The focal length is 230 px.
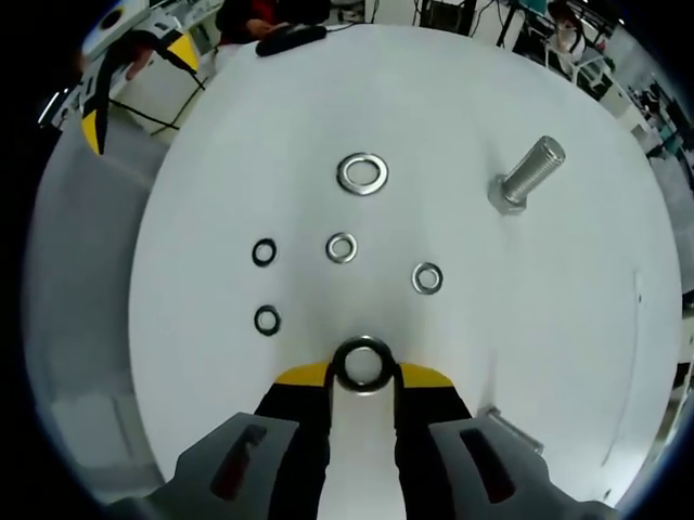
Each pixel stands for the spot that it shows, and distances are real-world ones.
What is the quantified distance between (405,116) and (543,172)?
0.402 ft

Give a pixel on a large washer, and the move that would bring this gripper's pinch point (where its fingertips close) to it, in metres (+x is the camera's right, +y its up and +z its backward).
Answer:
(363, 365), offset (0.001, 0.004, 0.002)

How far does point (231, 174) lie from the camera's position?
158 mm

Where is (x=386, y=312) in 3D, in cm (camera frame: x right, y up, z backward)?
(1.8, -2.7, -13.0)

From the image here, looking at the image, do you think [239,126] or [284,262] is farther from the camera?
[239,126]

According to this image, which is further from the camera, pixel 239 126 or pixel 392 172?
pixel 239 126

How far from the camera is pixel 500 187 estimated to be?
13.1 centimetres

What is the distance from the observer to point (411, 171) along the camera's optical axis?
150mm

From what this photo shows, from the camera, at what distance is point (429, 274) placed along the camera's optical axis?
0.133 m

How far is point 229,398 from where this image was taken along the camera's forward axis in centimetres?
12.0

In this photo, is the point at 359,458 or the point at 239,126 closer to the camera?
the point at 359,458

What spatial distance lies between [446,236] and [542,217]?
0.318 feet

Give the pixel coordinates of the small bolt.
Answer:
(509, 428)

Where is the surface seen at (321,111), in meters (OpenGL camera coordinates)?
(-0.030, 0.137, -0.169)

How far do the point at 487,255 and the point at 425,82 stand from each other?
19.0 centimetres

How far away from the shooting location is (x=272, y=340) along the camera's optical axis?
0.422ft

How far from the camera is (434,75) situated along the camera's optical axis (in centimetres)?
18.1

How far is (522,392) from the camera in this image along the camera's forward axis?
0.364 ft

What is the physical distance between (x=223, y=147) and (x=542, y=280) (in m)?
0.288
